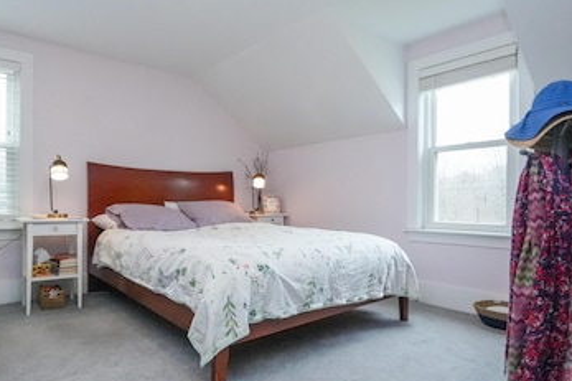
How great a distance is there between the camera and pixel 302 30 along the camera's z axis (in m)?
3.52

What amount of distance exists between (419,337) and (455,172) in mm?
1602

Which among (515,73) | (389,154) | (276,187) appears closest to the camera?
(515,73)

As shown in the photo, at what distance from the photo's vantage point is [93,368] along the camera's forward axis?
6.64ft

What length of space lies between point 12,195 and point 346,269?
2961mm

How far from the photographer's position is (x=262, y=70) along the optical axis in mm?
4096

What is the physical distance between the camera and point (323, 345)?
2551 mm

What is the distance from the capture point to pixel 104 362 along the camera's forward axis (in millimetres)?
2114

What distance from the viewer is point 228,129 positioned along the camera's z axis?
496cm

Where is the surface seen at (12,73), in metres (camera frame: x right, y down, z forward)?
(-2.47, -1.05, 3.32)

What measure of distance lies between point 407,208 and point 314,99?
56.7 inches

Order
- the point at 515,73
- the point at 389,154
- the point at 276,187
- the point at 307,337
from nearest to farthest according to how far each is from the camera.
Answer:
the point at 307,337 < the point at 515,73 < the point at 389,154 < the point at 276,187

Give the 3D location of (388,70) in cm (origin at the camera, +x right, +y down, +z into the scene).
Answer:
(90, -110, 380)

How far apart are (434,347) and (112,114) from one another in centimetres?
352

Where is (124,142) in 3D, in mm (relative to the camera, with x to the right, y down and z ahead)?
(-1728, -499, 4014)

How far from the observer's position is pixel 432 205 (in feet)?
12.6

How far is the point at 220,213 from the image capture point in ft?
13.3

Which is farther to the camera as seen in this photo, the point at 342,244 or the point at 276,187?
the point at 276,187

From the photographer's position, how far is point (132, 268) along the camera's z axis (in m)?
2.70

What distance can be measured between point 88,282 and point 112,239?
2.74ft

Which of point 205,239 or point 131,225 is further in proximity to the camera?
point 131,225

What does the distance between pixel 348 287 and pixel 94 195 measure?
8.53ft
